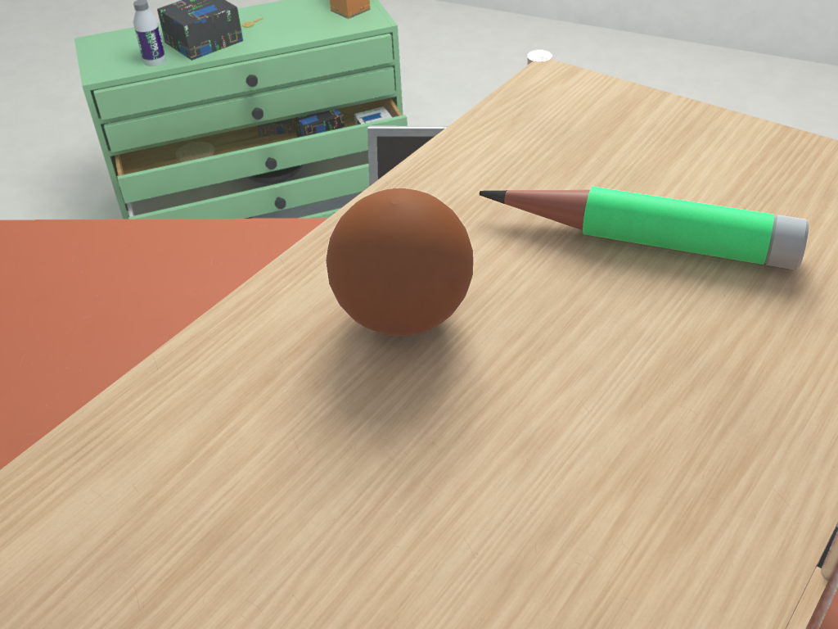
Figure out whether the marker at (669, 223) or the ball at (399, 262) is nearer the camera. the ball
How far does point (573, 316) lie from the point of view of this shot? 28.8 cm
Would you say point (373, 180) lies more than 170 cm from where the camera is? no
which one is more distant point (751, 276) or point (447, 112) point (447, 112)
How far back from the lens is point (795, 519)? 23.0 cm
